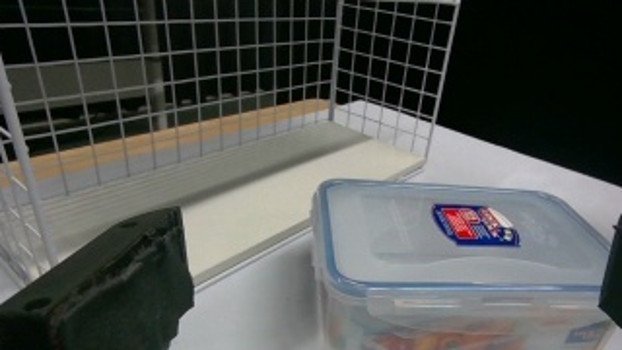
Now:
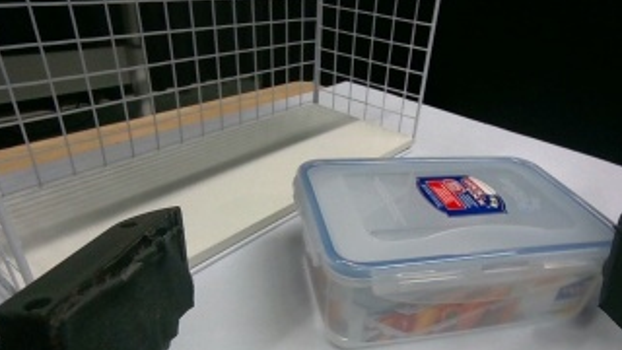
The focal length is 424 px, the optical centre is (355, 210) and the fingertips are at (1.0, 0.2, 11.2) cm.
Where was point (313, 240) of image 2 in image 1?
[318, 255]
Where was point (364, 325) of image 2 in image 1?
[361, 344]
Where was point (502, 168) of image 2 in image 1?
[525, 201]
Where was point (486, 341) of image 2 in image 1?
out of view
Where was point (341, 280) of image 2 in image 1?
[340, 298]
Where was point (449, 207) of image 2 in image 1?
[460, 235]
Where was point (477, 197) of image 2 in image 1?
[491, 228]
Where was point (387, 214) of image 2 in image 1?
[395, 237]
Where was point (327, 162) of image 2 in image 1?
[346, 182]
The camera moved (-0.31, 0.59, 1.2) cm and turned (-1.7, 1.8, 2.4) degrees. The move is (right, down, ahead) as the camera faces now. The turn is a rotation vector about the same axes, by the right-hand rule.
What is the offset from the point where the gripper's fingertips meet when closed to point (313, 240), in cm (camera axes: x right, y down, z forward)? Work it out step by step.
Same point in image 1: (318, 255)
Lens distortion: small
With the camera's turn undone = (318, 255) rotated by (1.7, -1.8, -2.4) degrees = (306, 244)
Disparity in x = 306 − 313 = -7 px, too small to triangulate
Depth by eye ≈ 23.5 cm
Right of the camera = (x − centre x) × depth ÷ focal length = (313 − 355) × 23.5 ÷ 424 = -2.3 cm
Down from the camera = (y − centre y) × depth ÷ focal length = (240 − 210) × 23.5 ÷ 424 = 1.7 cm
Offset = (right, down, depth) − fingertips = (-2.3, 1.7, 23.5) − (1.0, 0.2, 11.2) = (-3.3, 1.5, 12.3) cm
If I closed now, would that point be between the fingertips? no
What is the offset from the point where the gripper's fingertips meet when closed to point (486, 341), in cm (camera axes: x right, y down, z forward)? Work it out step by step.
Same point in image 1: out of view, so can't triangulate
Depth by eye ≈ 26.2 cm
Right of the camera = (x − centre x) × depth ÷ focal length = (486 − 355) × 26.2 ÷ 424 = 8.1 cm
Down from the camera = (y − centre y) × depth ÷ focal length = (341 − 210) × 26.2 ÷ 424 = 8.1 cm
Offset = (right, down, depth) − fingertips = (8.1, 8.1, 26.2) − (1.0, 0.2, 11.2) = (7.1, 7.9, 15.0) cm
If I closed now, would that point be between the fingertips? no
